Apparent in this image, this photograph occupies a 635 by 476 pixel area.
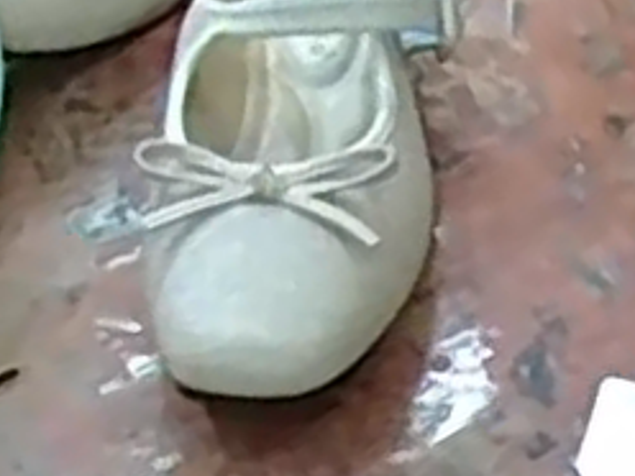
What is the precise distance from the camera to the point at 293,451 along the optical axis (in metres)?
0.454

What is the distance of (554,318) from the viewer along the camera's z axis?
19.09 inches

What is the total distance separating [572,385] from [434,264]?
6.0 centimetres

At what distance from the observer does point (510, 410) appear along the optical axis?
1.503 ft

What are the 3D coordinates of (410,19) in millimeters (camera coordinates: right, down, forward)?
(29, -69, 518)

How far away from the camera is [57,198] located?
0.551 meters

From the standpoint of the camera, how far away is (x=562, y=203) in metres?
0.521

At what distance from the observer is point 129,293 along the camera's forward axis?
0.507 m

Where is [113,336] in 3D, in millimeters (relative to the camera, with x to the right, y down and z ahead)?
(-61, 30, 492)

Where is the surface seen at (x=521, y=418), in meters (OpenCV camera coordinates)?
(0.056, 0.050, 0.456)

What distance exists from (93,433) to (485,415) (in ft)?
0.361

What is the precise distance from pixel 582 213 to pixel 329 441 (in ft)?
0.389

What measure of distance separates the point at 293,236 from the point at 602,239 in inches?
4.31

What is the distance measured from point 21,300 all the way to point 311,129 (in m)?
0.115

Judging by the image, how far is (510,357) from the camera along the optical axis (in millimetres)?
474

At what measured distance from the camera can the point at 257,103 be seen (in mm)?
561

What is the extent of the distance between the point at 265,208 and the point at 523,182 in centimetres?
10.5

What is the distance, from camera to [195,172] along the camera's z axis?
47.2 centimetres
